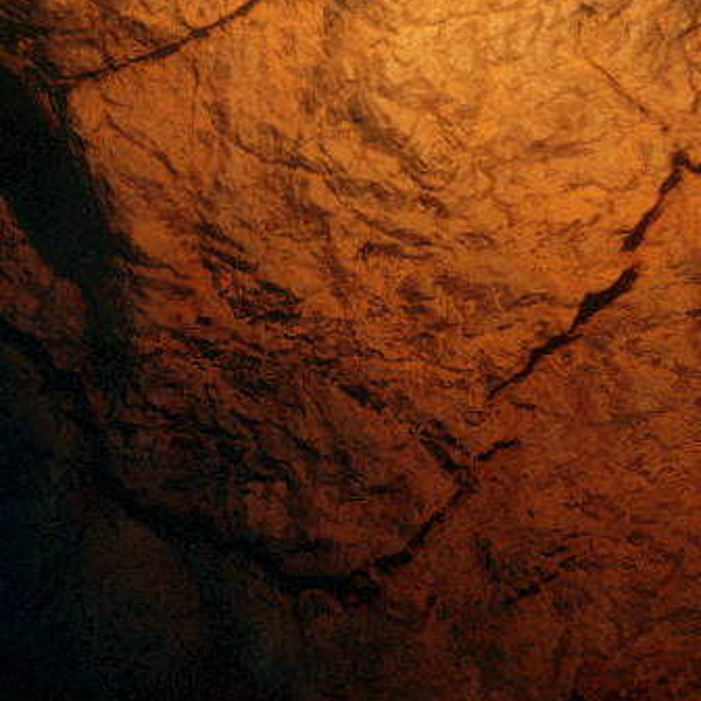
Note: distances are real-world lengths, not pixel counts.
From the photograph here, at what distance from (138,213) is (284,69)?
1345mm

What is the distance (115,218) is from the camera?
4273mm

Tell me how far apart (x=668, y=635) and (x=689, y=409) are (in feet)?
3.49

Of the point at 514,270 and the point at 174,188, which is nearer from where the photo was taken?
the point at 514,270

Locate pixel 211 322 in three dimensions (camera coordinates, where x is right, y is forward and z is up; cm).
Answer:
(-98, 450, 20)

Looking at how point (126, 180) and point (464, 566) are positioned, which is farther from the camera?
point (126, 180)

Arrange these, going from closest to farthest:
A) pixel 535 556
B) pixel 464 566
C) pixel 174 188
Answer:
pixel 535 556 < pixel 464 566 < pixel 174 188

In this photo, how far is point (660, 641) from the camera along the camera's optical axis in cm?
270

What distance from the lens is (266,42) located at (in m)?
4.24

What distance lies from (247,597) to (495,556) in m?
1.51

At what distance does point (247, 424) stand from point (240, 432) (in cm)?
7

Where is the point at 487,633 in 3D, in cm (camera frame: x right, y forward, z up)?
(60, 319, -129)

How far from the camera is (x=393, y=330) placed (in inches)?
169

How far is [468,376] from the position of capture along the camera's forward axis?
4030 mm

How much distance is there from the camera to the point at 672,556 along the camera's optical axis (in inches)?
114

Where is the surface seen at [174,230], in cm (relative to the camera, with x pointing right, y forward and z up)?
(-122, 442, 83)

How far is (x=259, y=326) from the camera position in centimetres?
446

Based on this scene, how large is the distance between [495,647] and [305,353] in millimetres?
2026

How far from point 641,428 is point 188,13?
3518 mm

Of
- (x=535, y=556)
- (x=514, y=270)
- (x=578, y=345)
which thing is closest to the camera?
(x=535, y=556)

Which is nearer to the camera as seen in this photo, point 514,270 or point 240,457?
point 514,270

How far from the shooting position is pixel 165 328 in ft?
14.5

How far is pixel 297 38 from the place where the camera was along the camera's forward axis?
13.9 feet
